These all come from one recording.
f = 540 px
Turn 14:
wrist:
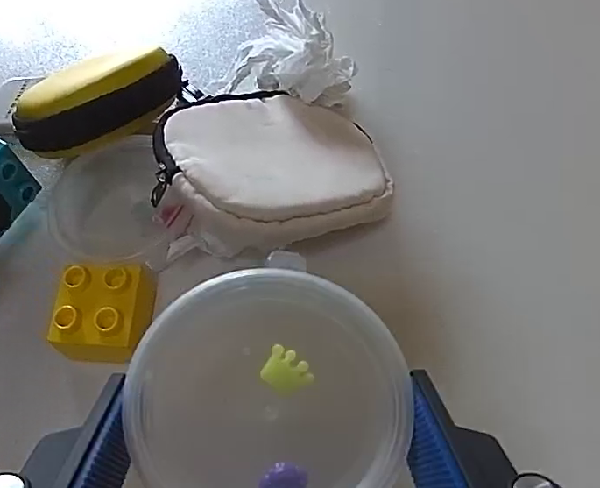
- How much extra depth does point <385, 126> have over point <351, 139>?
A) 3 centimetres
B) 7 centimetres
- A) 3 centimetres
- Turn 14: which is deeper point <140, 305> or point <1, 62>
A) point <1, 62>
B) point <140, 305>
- A) point <1, 62>
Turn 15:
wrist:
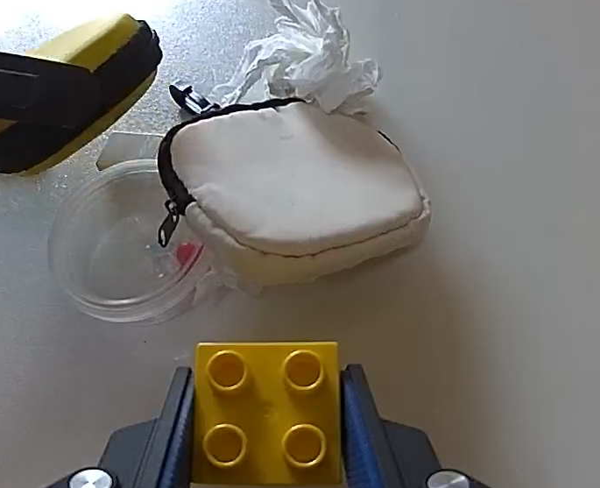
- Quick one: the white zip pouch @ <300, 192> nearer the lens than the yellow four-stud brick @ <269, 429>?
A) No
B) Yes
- A) No
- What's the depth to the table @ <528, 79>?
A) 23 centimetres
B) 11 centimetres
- A) 23 centimetres
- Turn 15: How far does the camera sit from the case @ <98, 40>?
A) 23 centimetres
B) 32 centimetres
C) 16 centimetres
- C) 16 centimetres
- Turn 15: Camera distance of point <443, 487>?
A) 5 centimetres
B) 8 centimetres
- B) 8 centimetres
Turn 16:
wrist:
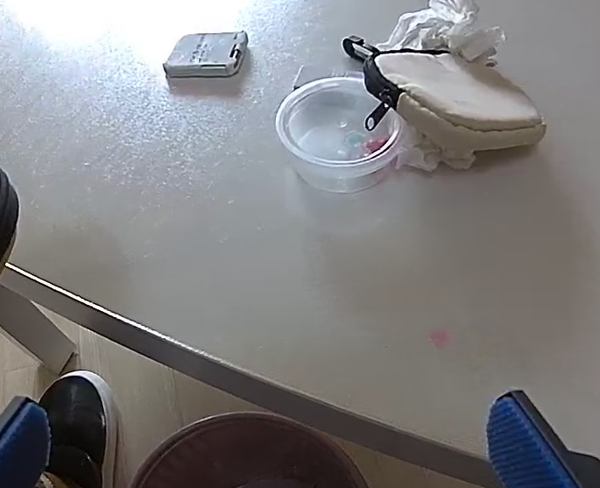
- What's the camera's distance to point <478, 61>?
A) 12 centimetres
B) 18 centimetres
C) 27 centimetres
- C) 27 centimetres
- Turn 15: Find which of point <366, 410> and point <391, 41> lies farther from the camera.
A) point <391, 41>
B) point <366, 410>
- A) point <391, 41>
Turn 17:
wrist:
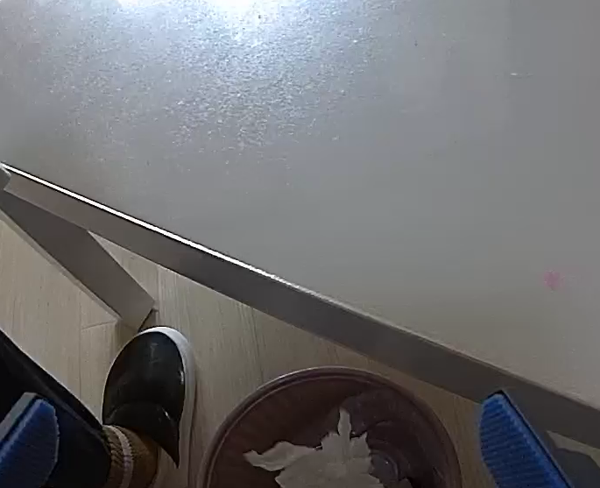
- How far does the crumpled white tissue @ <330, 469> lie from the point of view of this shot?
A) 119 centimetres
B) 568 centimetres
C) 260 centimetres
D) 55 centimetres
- D) 55 centimetres
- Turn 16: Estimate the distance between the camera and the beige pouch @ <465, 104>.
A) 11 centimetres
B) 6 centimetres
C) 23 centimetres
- C) 23 centimetres
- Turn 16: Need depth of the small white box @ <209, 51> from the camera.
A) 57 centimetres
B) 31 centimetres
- B) 31 centimetres
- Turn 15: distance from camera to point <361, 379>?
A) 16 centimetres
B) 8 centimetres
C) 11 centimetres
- C) 11 centimetres
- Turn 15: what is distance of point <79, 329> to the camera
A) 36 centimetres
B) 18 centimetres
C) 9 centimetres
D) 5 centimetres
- B) 18 centimetres
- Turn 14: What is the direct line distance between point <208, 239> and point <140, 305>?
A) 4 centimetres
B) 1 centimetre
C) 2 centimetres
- A) 4 centimetres
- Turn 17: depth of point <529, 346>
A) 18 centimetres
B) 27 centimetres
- A) 18 centimetres
